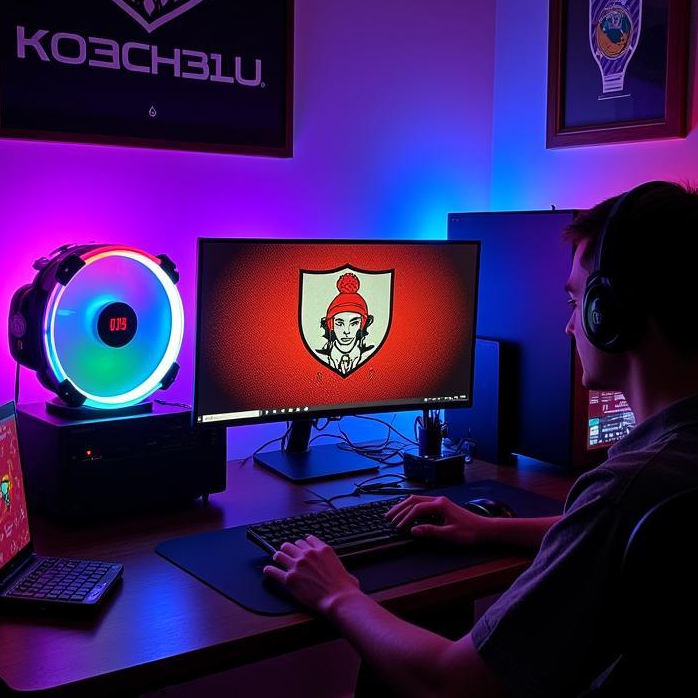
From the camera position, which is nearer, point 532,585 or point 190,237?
point 532,585

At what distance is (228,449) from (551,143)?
3.91 feet

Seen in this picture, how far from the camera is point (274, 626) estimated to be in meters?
1.26

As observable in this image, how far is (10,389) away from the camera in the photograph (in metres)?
1.86

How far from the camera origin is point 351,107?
233 cm

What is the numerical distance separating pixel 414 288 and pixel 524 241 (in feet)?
1.03

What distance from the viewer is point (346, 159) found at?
2336mm

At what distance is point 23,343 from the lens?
1665 mm

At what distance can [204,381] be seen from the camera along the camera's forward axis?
1.79 metres

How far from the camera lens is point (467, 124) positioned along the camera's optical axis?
8.51 feet

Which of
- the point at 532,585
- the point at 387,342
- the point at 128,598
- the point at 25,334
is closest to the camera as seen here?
the point at 532,585

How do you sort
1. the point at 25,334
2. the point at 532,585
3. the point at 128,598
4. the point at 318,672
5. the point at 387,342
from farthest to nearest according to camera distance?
1. the point at 318,672
2. the point at 387,342
3. the point at 25,334
4. the point at 128,598
5. the point at 532,585

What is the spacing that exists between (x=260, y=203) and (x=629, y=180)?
36.8 inches

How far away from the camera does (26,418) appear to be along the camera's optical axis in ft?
5.53

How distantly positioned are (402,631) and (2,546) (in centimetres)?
59

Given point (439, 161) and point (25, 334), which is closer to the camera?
point (25, 334)

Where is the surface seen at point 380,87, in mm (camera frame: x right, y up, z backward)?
(83, 686, -2384)

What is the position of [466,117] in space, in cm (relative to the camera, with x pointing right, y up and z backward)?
(33, 66, -259)

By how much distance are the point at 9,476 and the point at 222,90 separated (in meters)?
1.05

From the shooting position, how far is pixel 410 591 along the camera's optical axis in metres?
1.39

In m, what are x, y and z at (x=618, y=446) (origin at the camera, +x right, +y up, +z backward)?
(0.34, -0.12, -1.18)

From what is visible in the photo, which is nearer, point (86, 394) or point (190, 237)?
point (86, 394)

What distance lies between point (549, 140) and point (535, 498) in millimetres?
1080
